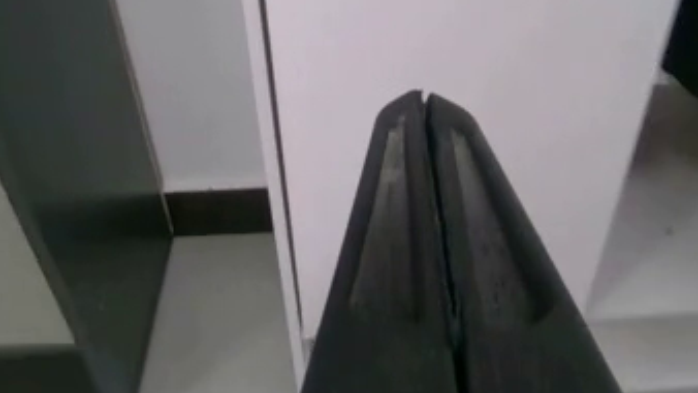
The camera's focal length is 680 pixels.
I need to know if the surface at <85, 298> is closer than 0.3 m to the camera. True or false? -> false
Is the surface at <616, 46> or is the surface at <257, 195> the farther one from the camera? -> surface at <257, 195>
What's the depth of the surface at <133, 222> in this frame, in m? -> 0.712
What distance is the surface at <325, 116> from the camera at, in m? -> 0.434
For this image, determine the depth of the dark-edged cabinet at <1, 75>. [m] -> 0.451
What's the camera's distance to the surface at <298, 77>, in m? -> 0.415
The surface at <548, 141> is how far from the camera, in m? -> 0.453
Quick check: how far is the surface at <85, 298> from the surface at <257, 195>, in m? -> 0.284
